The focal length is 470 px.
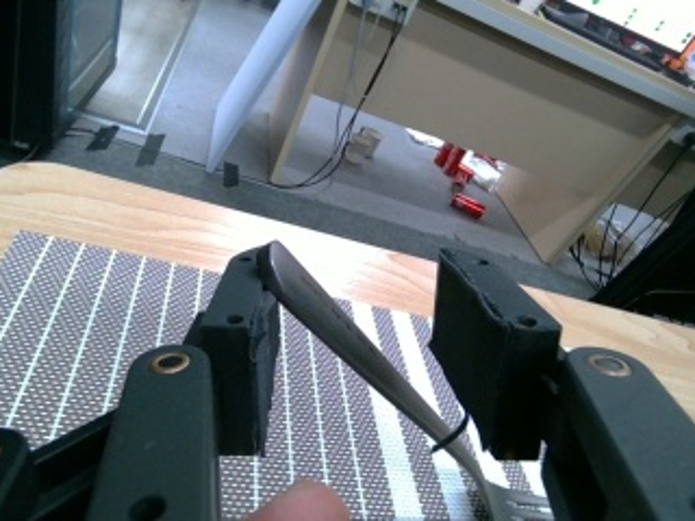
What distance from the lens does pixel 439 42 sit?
52.20 inches

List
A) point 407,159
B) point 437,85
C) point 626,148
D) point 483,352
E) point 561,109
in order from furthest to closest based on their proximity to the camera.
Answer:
point 407,159 > point 626,148 > point 561,109 > point 437,85 > point 483,352

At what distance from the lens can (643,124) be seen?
160.9cm

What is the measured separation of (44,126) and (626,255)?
2.237 m

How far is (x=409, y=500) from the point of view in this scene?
0.171 meters

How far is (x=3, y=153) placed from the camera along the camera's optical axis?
1129 millimetres

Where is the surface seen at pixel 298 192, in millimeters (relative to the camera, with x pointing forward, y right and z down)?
(1601, -168, -232)

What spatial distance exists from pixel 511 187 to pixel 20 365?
2331mm

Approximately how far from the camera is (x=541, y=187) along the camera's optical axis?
2.092 m

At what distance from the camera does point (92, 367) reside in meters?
0.157

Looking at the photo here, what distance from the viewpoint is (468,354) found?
0.090 meters

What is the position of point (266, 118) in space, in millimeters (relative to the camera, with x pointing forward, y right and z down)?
(1915, -336, -583)

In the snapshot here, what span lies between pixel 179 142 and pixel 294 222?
0.484 metres

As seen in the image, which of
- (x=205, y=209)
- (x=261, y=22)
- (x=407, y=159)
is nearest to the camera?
(x=205, y=209)

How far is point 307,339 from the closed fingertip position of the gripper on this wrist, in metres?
0.101

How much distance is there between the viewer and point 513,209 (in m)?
2.230

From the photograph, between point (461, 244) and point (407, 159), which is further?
point (407, 159)

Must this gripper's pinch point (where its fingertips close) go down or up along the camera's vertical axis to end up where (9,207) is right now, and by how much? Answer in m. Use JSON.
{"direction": "up", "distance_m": 0.030}

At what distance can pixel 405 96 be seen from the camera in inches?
55.95

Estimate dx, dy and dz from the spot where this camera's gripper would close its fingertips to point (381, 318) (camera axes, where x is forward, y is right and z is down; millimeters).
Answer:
(128, 15, 22)

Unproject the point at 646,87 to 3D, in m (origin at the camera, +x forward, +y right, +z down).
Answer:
(1.489, 0.907, -0.526)

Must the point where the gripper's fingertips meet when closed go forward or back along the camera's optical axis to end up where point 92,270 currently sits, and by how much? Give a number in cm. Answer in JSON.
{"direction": "forward", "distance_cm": 7.3}

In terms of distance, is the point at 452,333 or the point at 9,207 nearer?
the point at 452,333

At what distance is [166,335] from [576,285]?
200.5 centimetres

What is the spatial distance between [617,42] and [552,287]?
909mm

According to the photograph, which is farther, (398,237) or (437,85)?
(398,237)

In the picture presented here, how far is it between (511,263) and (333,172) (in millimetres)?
763
